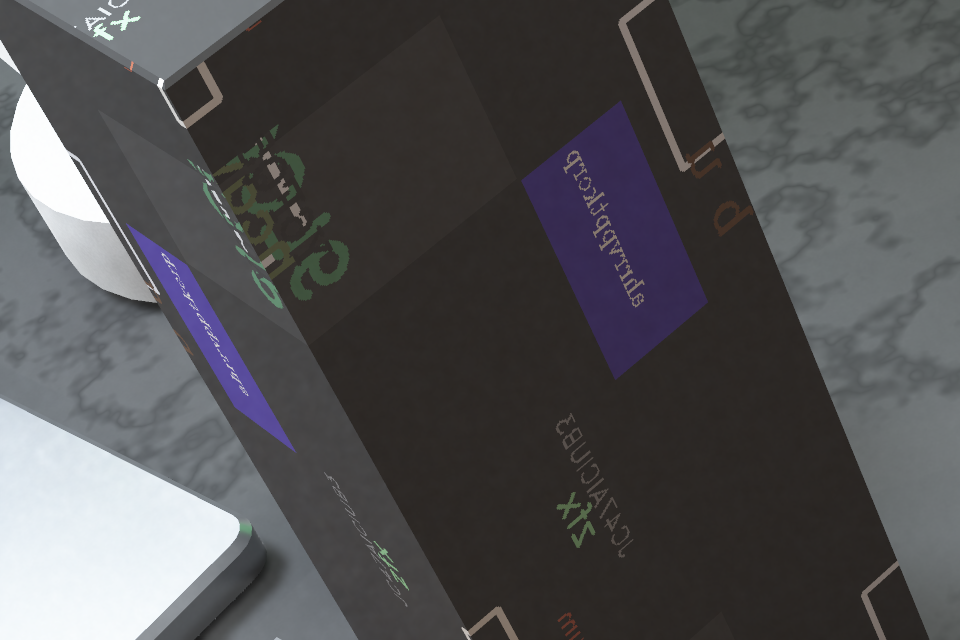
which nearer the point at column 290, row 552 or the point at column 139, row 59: the point at column 139, row 59
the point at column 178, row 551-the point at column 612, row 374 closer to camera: the point at column 612, row 374
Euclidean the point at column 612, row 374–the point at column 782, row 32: 27 centimetres
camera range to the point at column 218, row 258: 42 centimetres
